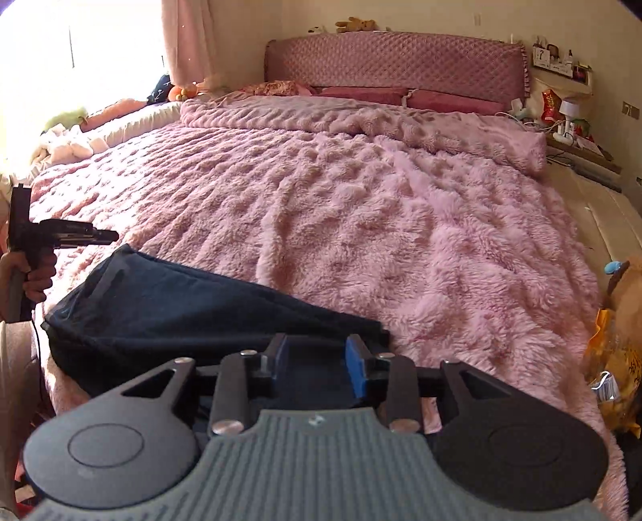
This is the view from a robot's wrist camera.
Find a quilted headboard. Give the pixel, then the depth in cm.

(397, 60), 161 cm

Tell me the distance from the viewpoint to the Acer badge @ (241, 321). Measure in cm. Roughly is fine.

I can't find the Acer badge in this picture.

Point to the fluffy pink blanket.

(361, 225)

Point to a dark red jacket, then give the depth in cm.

I can't answer that: there isn't a dark red jacket in the photo.

